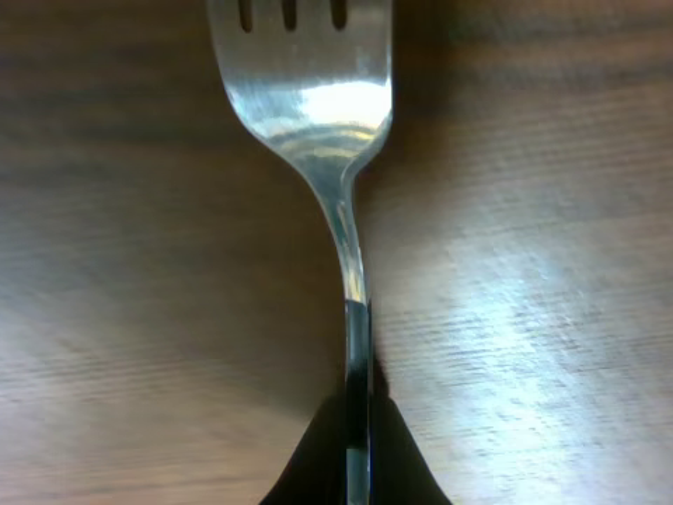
1. As seen in the photo, which lies farther from the camera: the surface at (586, 230) or the surface at (635, 450)?
The surface at (635, 450)
2. Estimate the true distance between the surface at (307, 42) and the surface at (411, 334). No need to be exact.
Roughly 5cm
3. Work out how far the surface at (411, 334) is from the camera's viewpoint. No need to be exact.
Roughly 9cm
4. From where this photo was taken, how far away is the surface at (307, 42)? No need to be exact.
Roughly 6cm
5. Give the depth of the surface at (655, 128) relative to the camera. No need to be exact.
Roughly 7cm
6. Could you estimate how far the surface at (596, 72) is from the camera? No need to be exact.
Roughly 6cm
7. From the camera, how far is the surface at (348, 387)? No need to be exact.
Roughly 9cm
